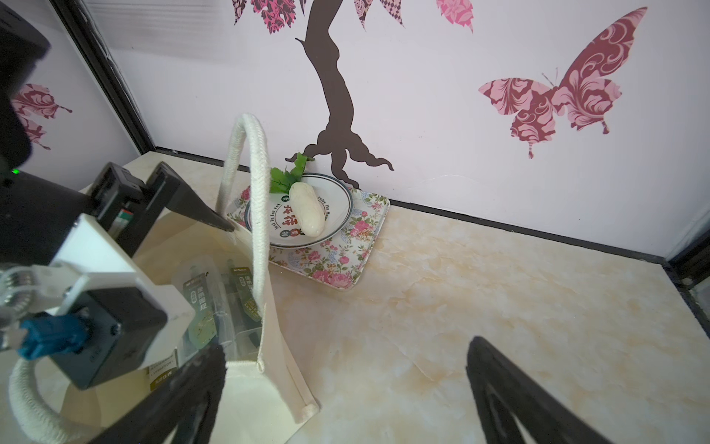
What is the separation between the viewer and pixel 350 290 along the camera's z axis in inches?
14.54

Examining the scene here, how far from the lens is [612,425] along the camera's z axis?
25.5cm

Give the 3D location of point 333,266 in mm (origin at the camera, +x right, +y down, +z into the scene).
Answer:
(-21, 79, 397)

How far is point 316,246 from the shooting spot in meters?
0.427

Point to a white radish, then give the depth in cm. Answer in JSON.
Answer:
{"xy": [307, 209], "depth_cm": 42.6}

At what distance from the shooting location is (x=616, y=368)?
29.1cm

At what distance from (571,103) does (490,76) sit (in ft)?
0.402

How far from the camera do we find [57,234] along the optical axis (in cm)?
15.6

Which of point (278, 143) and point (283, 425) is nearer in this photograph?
point (283, 425)

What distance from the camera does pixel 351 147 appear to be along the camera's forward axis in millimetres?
525

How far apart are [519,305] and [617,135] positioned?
0.926ft

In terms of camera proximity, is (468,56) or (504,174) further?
(504,174)

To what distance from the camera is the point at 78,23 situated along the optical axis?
21.21 inches

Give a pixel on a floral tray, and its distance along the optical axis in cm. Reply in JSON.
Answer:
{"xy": [358, 245], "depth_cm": 42.7}

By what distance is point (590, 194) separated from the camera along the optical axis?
1.388 feet

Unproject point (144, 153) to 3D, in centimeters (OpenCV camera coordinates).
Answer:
(-57.6, -16.0, 70.8)

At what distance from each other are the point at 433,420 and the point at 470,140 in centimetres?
39.4

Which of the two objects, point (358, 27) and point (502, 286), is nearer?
point (502, 286)

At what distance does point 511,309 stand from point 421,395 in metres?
0.175
